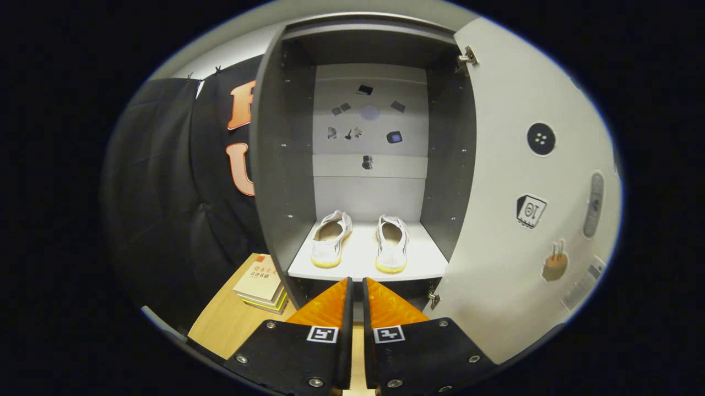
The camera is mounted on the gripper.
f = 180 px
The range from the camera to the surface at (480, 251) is 8.4 inches.
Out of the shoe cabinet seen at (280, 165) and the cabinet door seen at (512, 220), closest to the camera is the cabinet door.
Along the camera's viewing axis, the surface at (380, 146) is 19.9 inches out.
